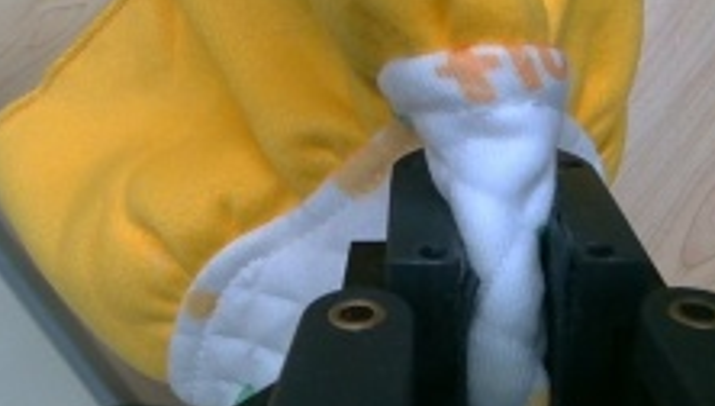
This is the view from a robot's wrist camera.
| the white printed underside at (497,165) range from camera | 80 millimeters |
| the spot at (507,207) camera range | 82 millimeters |
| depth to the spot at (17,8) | 340 millimeters |
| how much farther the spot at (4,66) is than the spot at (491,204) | 251 millimeters |
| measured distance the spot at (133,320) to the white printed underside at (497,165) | 99 millimeters |
